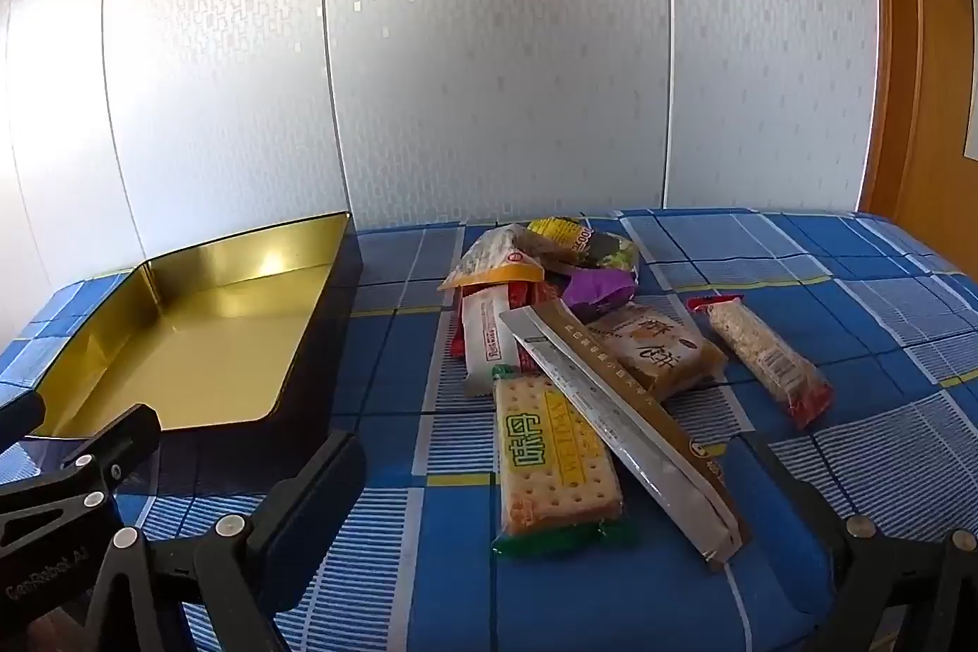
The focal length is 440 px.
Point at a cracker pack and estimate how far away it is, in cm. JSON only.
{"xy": [557, 467], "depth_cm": 18.4}
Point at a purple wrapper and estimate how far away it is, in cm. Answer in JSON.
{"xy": [596, 287], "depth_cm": 28.9}
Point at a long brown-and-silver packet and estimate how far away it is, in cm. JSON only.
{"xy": [624, 425], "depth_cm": 19.5}
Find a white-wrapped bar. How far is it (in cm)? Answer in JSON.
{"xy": [486, 347], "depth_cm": 25.9}
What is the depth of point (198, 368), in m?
0.26
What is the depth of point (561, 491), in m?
0.17
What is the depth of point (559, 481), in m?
0.18
